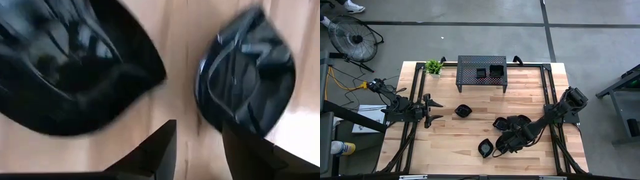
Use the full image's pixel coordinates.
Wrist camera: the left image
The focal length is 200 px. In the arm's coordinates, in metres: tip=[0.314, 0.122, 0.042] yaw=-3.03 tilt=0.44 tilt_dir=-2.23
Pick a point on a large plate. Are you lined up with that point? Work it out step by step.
Large plate: at (60, 73)
Spot straight below the gripper: (174, 112)
Offset right in the image ~ -0.074 m
Offset up in the image ~ 0.028 m
Image right, in the arm's axes = (cos(yaw), sin(yaw)) = (cos(-3.03), sin(-3.03)) = (-0.994, -0.111)
Image up, in the arm's axes = (-sin(yaw), cos(yaw)) = (0.111, -0.994)
Move = offset right * image right + offset up * image up = -0.074 * (-0.994, -0.111) + 0.028 * (0.111, -0.994) = (0.077, -0.020) m
New position = tip + move = (0.314, 0.122) + (0.077, -0.020) = (0.391, 0.102) m
Distance to move = sqrt(0.077**2 + (-0.020)**2) = 0.080 m
Lined up (within 0.02 m)? 0.080 >= 0.02, so no
